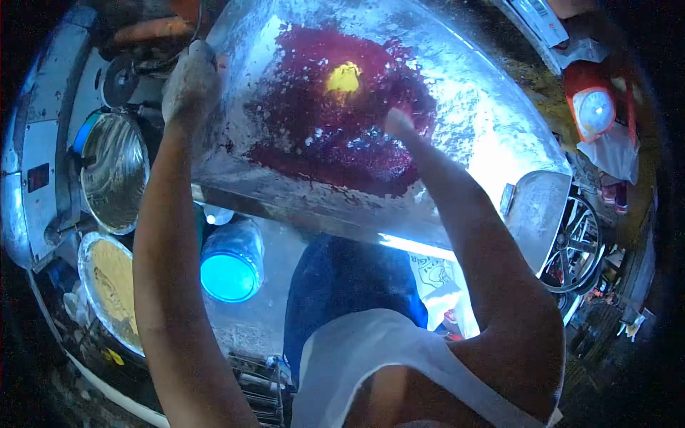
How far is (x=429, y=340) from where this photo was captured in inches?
8.35

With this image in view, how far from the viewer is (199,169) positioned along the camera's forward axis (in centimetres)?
34.1

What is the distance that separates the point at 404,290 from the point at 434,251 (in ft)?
0.562

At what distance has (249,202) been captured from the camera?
12.33 inches

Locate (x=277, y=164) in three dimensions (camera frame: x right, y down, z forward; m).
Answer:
(-0.136, -0.131, 0.519)

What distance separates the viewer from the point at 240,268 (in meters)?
0.878

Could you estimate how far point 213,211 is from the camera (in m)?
0.833

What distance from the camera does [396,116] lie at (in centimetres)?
50.7

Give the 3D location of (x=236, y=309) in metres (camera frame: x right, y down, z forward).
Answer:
(-0.636, 0.600, 1.250)

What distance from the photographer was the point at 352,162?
1.859ft

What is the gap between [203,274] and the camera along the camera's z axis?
82.9 cm

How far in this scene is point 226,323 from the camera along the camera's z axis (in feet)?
4.128

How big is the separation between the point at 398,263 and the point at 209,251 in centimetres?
75.8

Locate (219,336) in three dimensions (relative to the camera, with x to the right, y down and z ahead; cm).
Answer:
(-83.3, 87.3, 128.1)

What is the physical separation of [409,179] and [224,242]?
2.553 feet

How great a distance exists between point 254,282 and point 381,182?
705 millimetres
